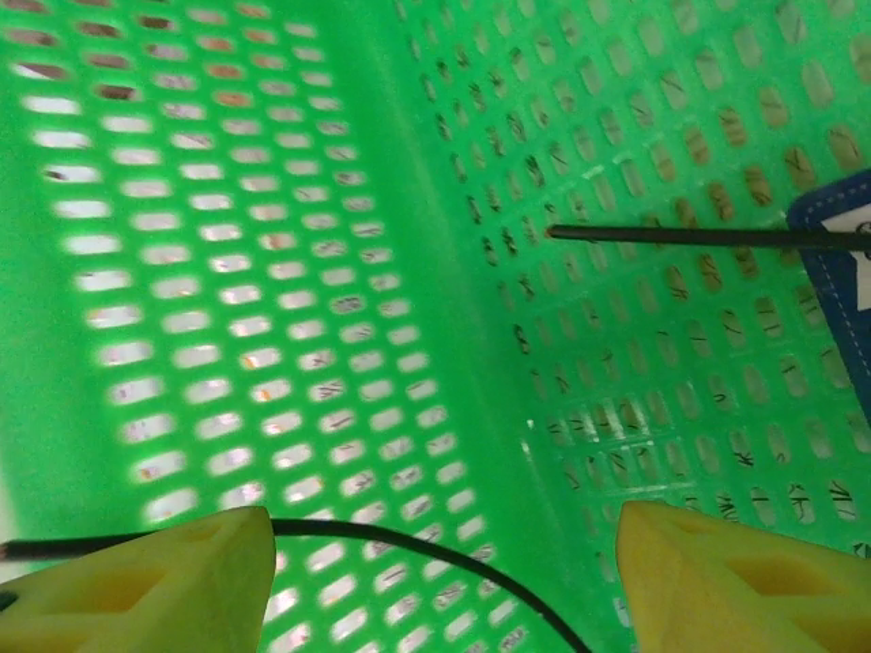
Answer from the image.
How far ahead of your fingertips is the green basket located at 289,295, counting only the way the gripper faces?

1.6 inches

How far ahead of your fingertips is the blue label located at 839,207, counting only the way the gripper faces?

0.7 inches

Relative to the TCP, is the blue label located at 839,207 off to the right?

Yes

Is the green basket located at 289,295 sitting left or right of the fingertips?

Left

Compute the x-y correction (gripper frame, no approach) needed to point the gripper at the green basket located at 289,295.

1.4 inches left and 1.1 inches up

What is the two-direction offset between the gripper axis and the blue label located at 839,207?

2.6 inches right and 2.1 inches up

